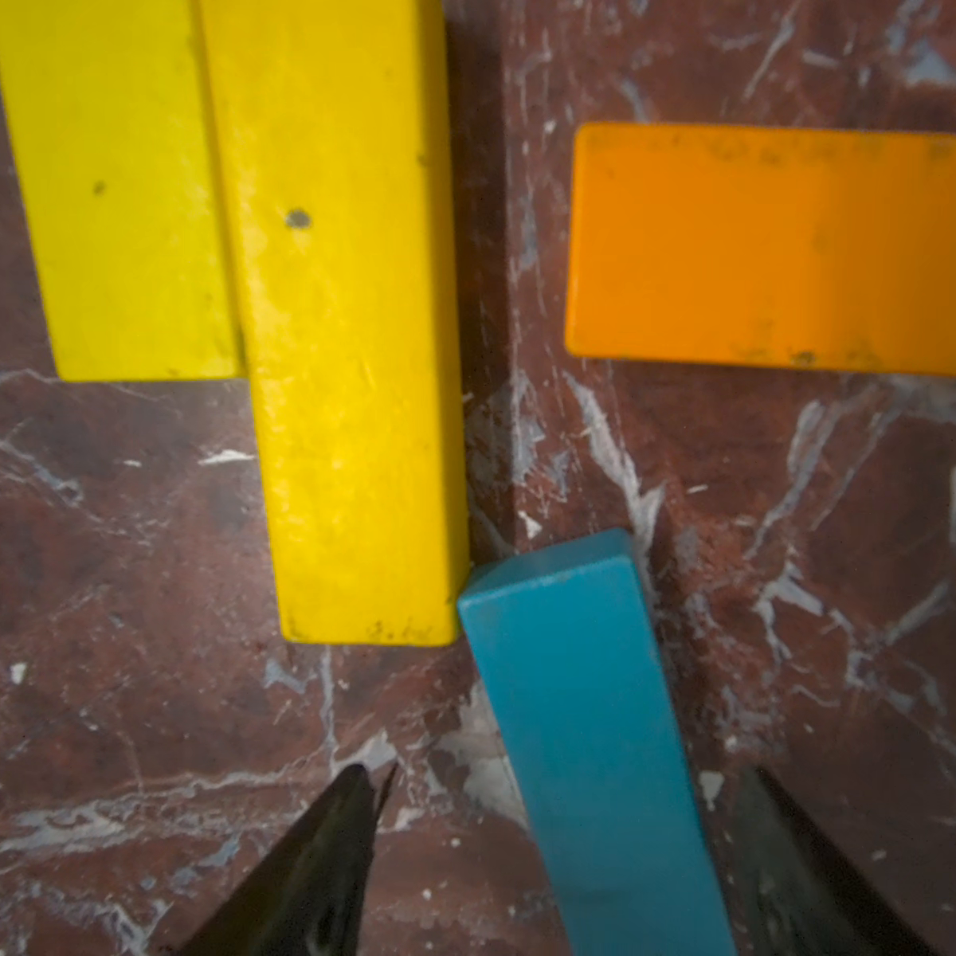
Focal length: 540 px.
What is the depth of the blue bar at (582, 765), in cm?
9.0
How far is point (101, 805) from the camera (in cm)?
11.9
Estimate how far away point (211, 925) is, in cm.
6.3
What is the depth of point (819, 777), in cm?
10.5
